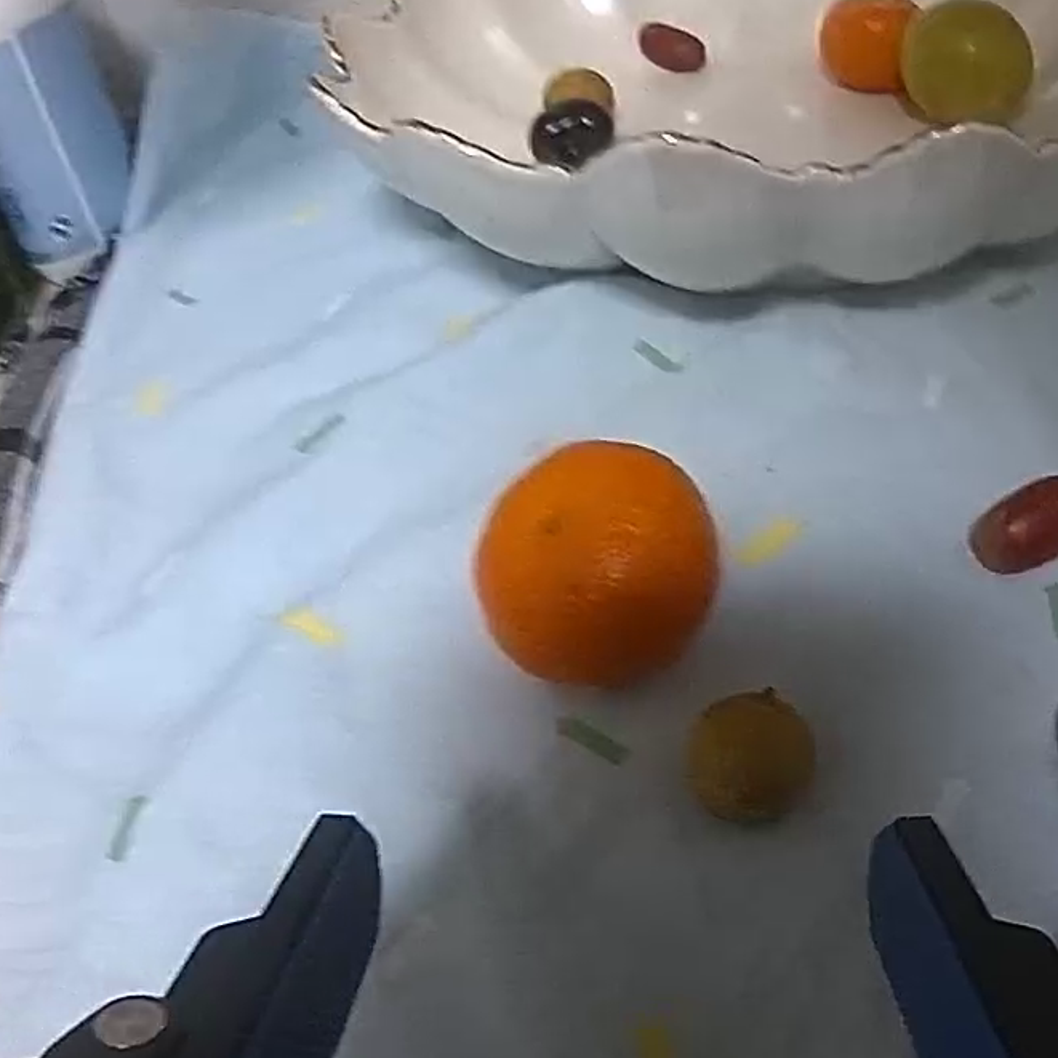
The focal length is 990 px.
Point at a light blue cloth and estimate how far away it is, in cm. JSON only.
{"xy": [344, 389], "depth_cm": 25.3}
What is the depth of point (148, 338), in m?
0.29
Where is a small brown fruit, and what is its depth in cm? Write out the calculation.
Position in the image: (751, 757)
Endpoints: (750, 690), (750, 826)
Apparent size = 826 − 690 = 136 px
Actual size ≈ 2.3 cm
Distance = focal length × actual size / apparent size = 990 × 2.3 / 136 = 16.7 cm
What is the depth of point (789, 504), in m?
0.21
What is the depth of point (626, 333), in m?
0.26
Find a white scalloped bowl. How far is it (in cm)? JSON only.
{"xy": [793, 213], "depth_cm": 20.3}
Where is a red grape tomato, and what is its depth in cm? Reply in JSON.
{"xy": [1031, 524], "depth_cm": 18.8}
